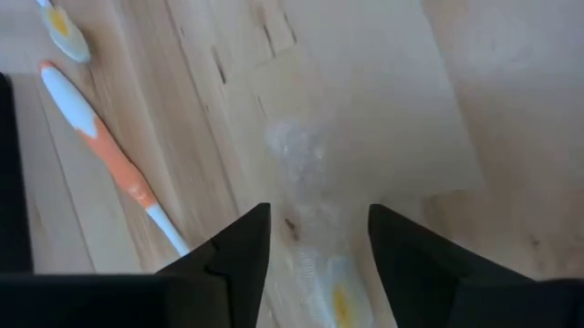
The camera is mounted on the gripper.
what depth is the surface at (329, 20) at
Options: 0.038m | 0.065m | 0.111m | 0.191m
0.111m
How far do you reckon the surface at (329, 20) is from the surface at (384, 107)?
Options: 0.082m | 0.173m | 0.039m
0.039m
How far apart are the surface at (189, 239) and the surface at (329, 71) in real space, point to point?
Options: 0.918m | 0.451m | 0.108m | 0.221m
0.108m
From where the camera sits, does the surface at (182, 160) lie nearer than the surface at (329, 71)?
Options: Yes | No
No
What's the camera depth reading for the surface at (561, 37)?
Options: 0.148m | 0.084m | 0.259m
0.084m
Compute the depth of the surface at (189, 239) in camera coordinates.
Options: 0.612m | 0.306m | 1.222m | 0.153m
0.153m
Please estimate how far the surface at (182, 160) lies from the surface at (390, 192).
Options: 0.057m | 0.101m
0.101m
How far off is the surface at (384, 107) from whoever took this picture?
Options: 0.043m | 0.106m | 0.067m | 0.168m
0.106m
